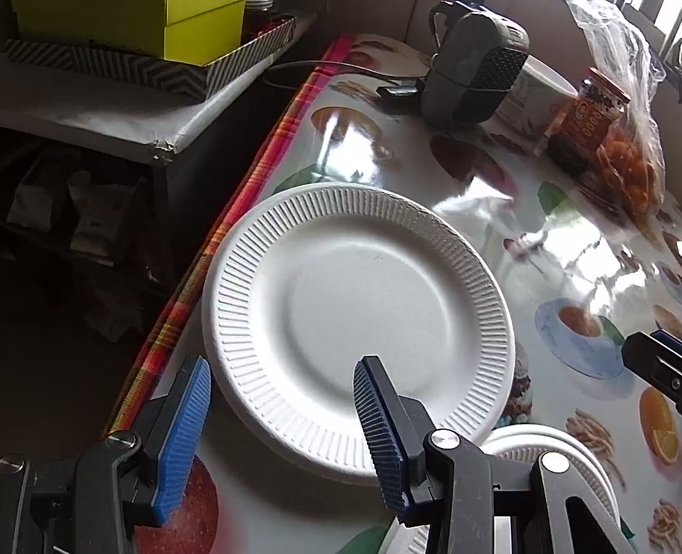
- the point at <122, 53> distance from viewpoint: 11 in
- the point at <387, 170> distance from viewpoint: 12 in
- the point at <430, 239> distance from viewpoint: 10 in
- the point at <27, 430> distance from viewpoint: 22 in
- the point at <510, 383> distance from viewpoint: 8 in
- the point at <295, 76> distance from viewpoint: 17 in
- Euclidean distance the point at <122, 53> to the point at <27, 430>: 30 in
